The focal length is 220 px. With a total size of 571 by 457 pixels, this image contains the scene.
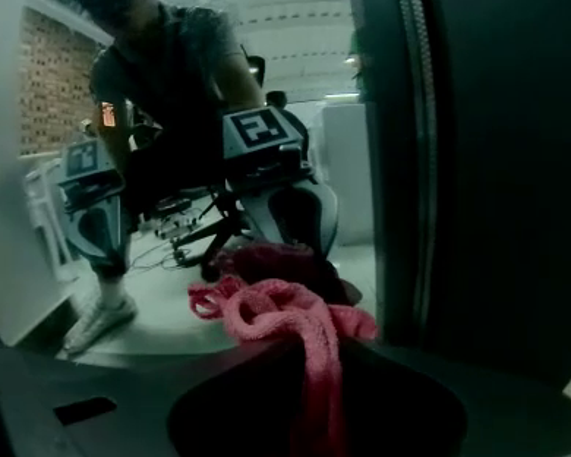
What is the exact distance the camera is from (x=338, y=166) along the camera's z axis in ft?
2.545

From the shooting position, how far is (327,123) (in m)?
0.732

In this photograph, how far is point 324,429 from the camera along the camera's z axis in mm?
87

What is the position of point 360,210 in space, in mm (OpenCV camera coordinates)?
(291, -72, 824)

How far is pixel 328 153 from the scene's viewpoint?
0.763m

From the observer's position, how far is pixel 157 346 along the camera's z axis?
524mm

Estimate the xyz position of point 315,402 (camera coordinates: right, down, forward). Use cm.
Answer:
(1.2, 8.5, 9.2)

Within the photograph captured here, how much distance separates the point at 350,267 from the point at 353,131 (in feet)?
1.593

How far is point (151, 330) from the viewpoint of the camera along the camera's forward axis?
59.1cm

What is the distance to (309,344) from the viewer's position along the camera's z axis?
0.099 metres

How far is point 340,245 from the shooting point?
2.875 ft

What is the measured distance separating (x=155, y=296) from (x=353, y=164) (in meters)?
0.880

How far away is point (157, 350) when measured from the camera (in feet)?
1.669

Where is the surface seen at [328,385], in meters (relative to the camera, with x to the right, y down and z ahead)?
(0.018, 0.076, 0.092)
